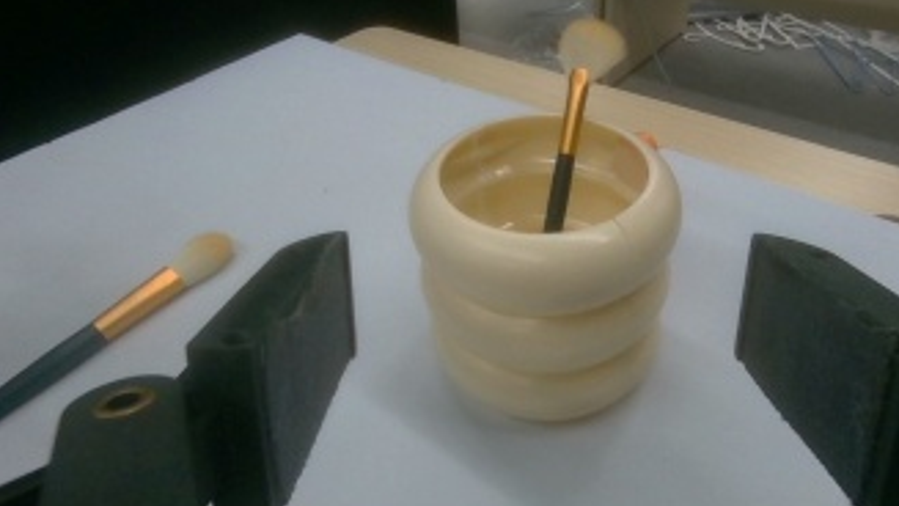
Q1. I'm curious how wide the cream ringed holder at (542, 298) is. Report lengths in millimetres. Format: JSON
A1. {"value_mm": 97}

Q2. Say the depth of the cream ringed holder at (542, 298). Report lengths in millimetres. Format: JSON
A2. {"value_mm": 200}

